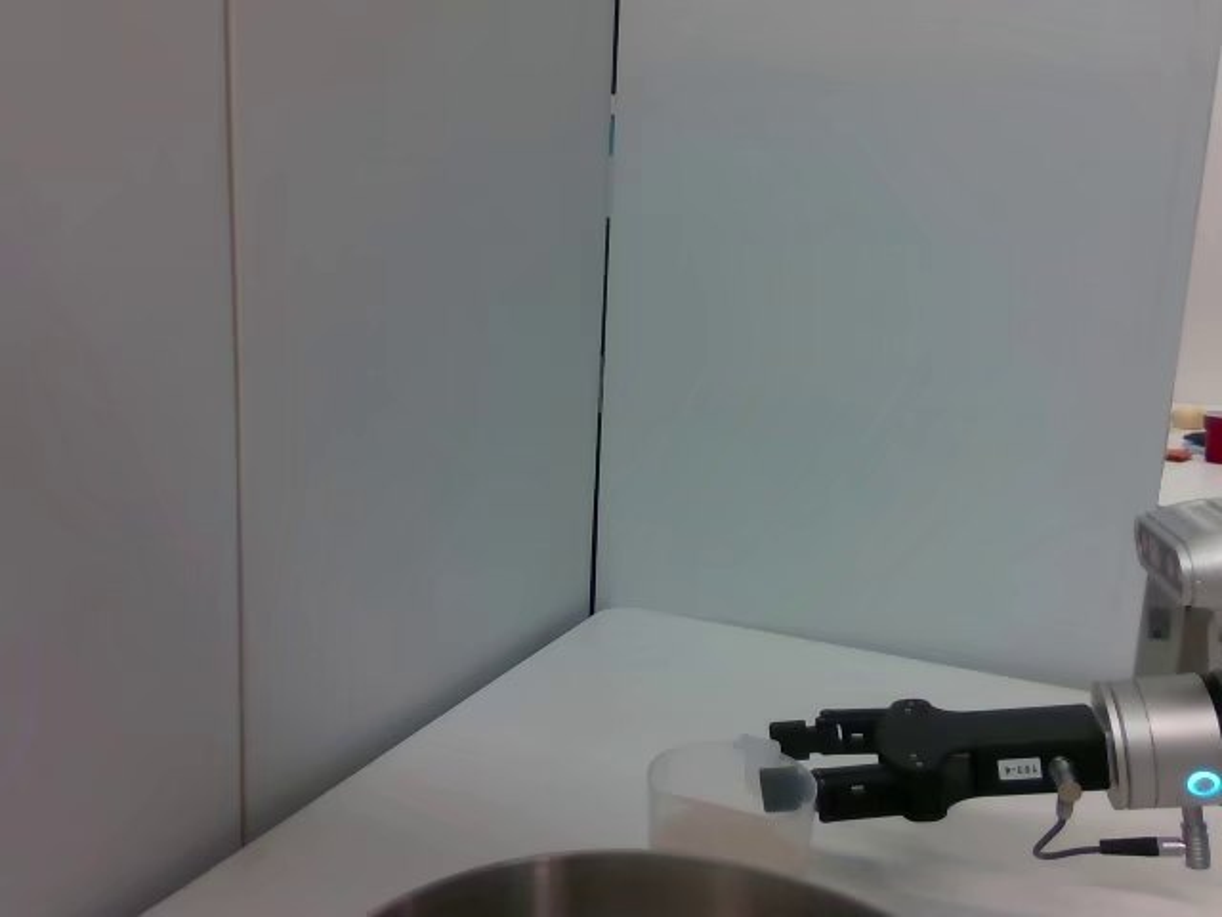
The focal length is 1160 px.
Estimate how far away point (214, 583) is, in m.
0.542
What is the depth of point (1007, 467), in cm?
81.2
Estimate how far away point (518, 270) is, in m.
0.766
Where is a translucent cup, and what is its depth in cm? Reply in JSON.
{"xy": [716, 820], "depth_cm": 48.2}
